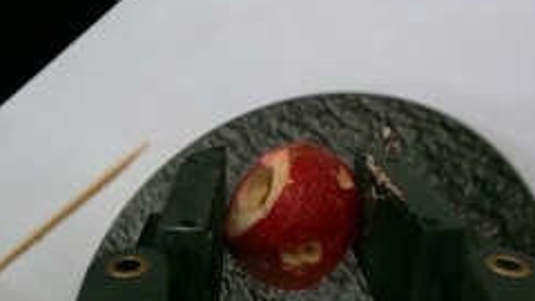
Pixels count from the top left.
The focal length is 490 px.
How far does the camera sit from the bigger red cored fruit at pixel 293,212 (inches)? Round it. Estimated at 3 inches.
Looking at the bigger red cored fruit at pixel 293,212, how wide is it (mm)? It measures about 25 millimeters.
